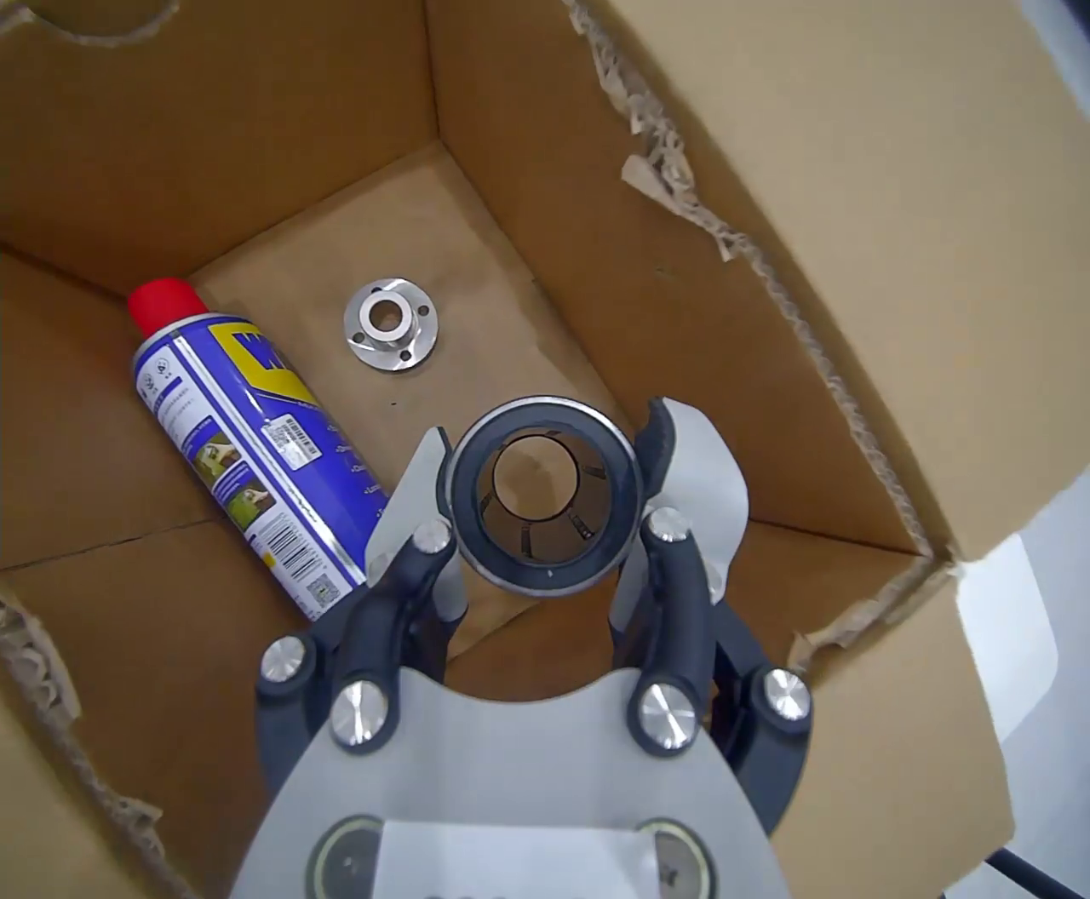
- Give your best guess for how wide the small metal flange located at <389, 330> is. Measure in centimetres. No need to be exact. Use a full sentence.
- Measured across, the small metal flange located at <389, 330> comes to 6cm.
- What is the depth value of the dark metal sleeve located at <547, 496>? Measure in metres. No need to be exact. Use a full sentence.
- Measured from the camera, the dark metal sleeve located at <547, 496> is 0.25m away.
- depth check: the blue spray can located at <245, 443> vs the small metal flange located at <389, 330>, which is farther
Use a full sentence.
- Depth comparison of the blue spray can located at <245, 443> and the small metal flange located at <389, 330>: the farther is the small metal flange.
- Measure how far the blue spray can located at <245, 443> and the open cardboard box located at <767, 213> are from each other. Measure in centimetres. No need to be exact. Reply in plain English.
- Straight-line distance, the blue spray can located at <245, 443> to the open cardboard box located at <767, 213>: 21cm.
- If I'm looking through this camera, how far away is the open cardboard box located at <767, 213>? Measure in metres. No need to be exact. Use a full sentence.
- The z-distance from the camera to the open cardboard box located at <767, 213> is 0.11m.
